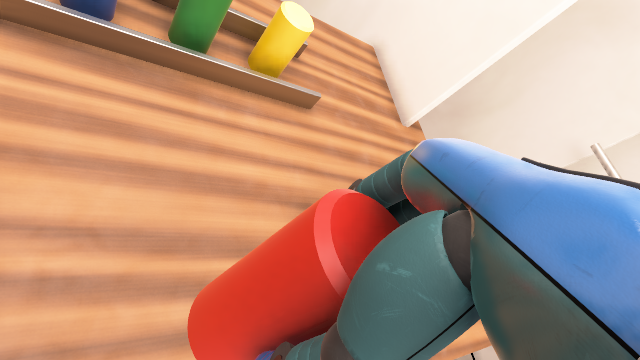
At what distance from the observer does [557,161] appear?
1.235 metres

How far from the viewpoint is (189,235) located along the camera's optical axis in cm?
35.5

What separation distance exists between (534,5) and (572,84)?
874 mm

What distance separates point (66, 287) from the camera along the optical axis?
0.275 m

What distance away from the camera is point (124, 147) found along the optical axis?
0.358 meters

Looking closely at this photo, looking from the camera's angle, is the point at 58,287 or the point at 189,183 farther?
the point at 189,183

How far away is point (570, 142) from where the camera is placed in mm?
1210

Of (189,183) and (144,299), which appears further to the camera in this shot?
(189,183)

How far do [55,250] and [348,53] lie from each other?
2.132 ft

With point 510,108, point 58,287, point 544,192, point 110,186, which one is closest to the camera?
point 544,192

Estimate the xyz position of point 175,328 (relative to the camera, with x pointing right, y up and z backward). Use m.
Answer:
(-0.131, -0.135, -0.307)

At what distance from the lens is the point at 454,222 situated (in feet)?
0.271

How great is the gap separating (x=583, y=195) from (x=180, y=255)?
1.127ft

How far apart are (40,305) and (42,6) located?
29.0cm

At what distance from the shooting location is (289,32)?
476 millimetres

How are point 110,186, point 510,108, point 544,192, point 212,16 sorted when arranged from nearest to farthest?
1. point 544,192
2. point 110,186
3. point 212,16
4. point 510,108

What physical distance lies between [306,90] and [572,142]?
113.5 cm

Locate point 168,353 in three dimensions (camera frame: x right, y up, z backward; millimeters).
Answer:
(-132, -151, -295)

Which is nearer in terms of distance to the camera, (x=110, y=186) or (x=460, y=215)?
(x=460, y=215)

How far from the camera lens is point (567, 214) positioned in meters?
0.061

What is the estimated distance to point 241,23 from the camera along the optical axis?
540 mm

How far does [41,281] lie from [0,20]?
0.898ft

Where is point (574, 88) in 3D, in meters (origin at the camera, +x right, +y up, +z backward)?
(0.914, 0.329, -1.219)
